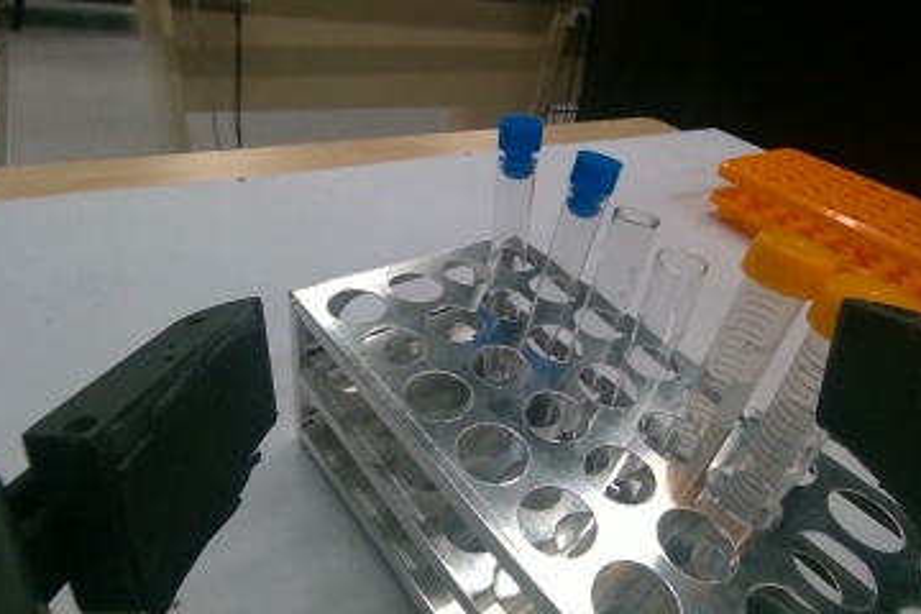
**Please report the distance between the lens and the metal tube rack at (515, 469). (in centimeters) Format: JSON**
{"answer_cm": 14.0}

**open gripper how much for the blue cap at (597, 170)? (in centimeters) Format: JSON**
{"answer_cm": 1.4}

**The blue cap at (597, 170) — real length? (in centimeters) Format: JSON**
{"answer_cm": 2.2}

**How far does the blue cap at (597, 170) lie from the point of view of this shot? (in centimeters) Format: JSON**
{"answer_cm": 18.2}

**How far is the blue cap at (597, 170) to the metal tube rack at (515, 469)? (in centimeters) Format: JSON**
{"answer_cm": 10.0}

